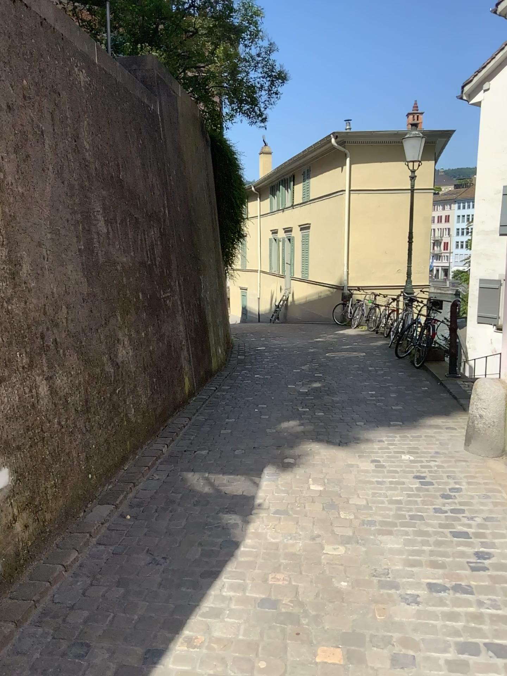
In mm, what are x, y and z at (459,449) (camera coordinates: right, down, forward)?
(1545, 851, 4238)

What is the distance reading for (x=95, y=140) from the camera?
3.91 meters

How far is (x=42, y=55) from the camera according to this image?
10.6 ft

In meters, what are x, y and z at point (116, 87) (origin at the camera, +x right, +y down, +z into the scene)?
(-1.13, -2.03, 4.59)

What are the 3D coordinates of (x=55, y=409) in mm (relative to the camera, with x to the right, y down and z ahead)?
(-1044, 384, 2949)

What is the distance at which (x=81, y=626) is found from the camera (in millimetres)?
2230

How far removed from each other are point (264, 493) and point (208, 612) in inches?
49.2

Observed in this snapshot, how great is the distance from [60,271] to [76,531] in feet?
4.67

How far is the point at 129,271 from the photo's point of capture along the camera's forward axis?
4.42 m

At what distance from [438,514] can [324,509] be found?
632 mm

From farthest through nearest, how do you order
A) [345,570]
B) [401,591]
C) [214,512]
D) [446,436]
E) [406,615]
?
[446,436] > [214,512] > [345,570] > [401,591] > [406,615]

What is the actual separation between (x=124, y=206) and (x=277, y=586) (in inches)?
122

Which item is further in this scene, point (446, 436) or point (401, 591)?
point (446, 436)

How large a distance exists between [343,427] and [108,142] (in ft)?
9.96

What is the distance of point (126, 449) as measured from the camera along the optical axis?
409 cm

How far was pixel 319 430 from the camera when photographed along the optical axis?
491 centimetres

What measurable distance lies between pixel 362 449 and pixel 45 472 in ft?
8.01

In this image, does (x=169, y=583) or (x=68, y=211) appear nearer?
(x=169, y=583)

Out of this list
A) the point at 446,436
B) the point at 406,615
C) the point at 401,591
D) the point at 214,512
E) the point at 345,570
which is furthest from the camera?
the point at 446,436

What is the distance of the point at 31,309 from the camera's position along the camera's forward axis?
2.82 meters

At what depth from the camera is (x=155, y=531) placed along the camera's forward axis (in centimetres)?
304

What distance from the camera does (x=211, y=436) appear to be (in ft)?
15.8

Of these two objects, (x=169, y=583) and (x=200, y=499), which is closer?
(x=169, y=583)
